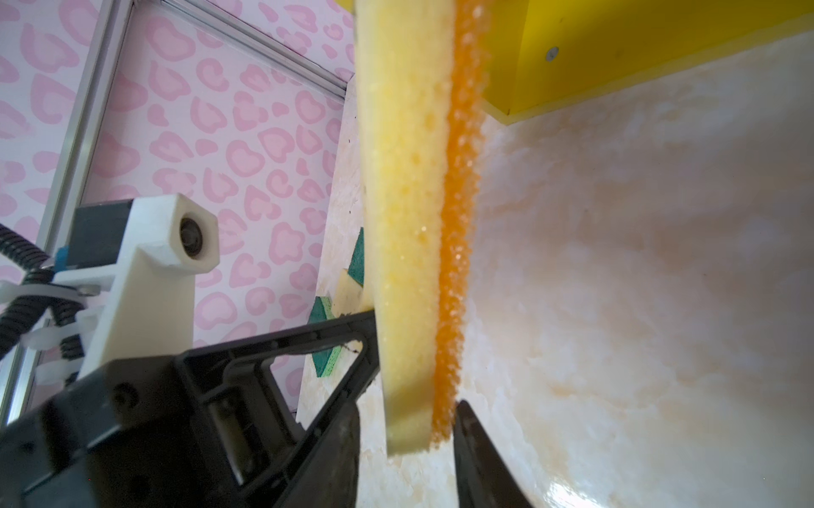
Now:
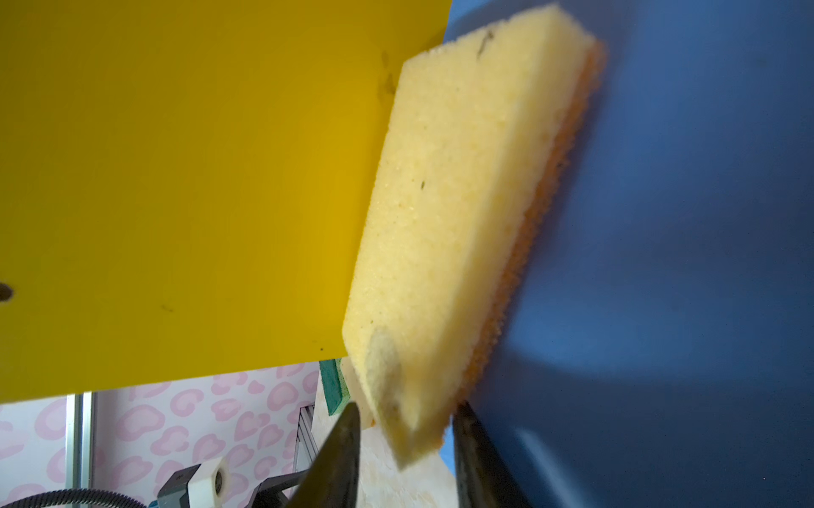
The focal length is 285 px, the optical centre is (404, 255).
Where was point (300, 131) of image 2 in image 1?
out of view
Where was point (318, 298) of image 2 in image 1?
out of view
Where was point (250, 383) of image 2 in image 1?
hidden
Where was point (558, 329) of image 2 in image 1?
out of view
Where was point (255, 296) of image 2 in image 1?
out of view
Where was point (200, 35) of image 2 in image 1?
out of view
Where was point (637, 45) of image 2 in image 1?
out of view
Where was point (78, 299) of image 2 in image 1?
out of view
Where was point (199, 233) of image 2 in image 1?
out of view
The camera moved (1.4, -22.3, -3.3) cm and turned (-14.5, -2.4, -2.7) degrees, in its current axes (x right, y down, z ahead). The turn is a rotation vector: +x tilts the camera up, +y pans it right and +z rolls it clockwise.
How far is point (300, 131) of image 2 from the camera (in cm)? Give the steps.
Match in image 1: out of view, so can't triangulate
Estimated depth ≈ 10.8 cm
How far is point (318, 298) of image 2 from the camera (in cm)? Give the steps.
Match in image 1: out of view, so can't triangulate
Estimated depth ≈ 13.4 cm
